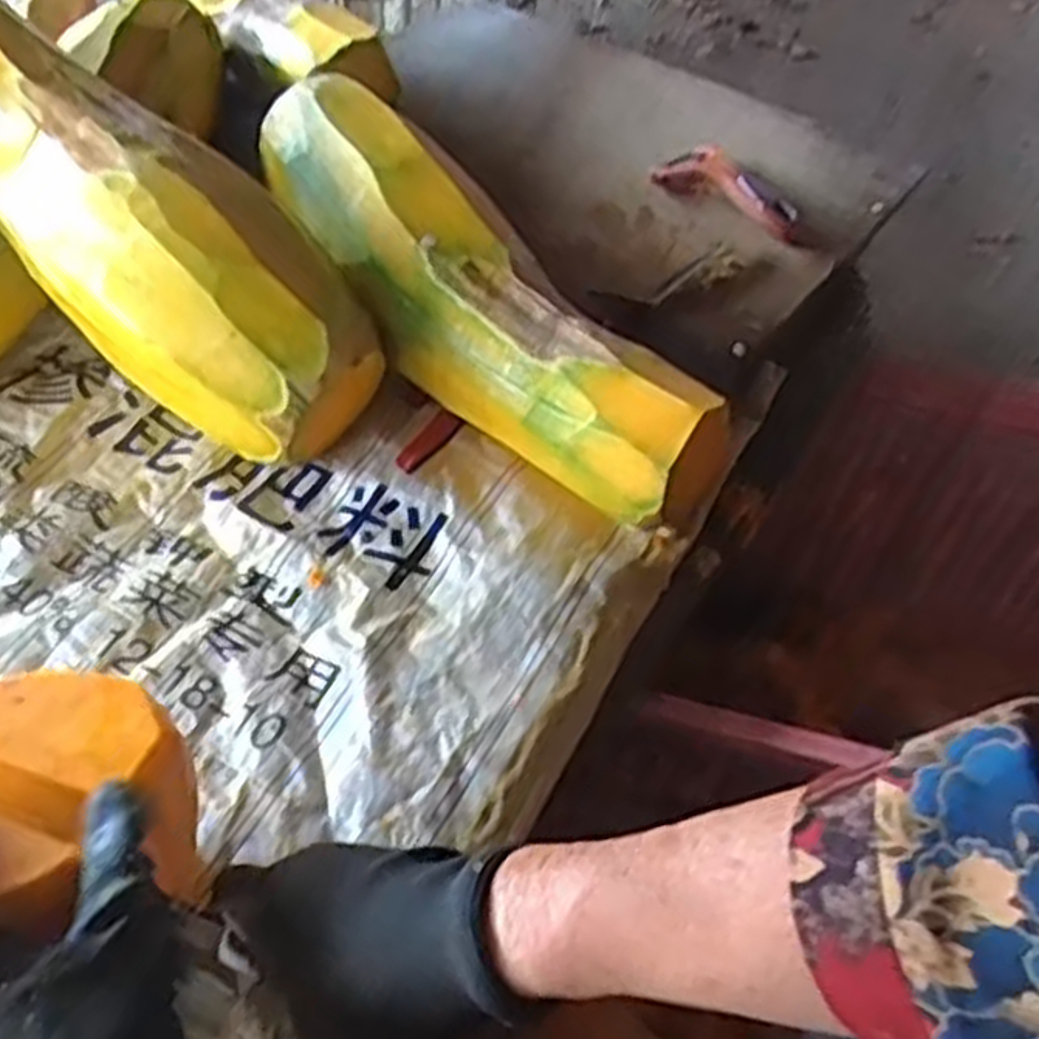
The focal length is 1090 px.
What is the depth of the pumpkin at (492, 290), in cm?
65.4
